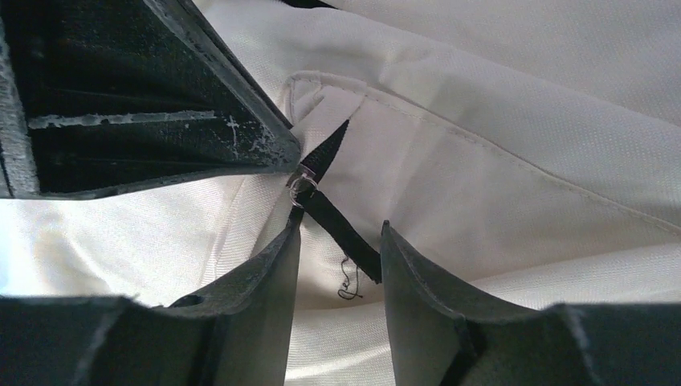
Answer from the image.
The spot at (538,84) is how far from the spot at (290,293)? [centimeters]
Answer:
12.3 centimeters.
In this picture, how far from the camera is the spot at (346,331)? [centimeters]
Answer:
16.3 centimeters.
Camera-to-spot at (323,118) range? [centimeters]
Answer:
14.9 centimeters.
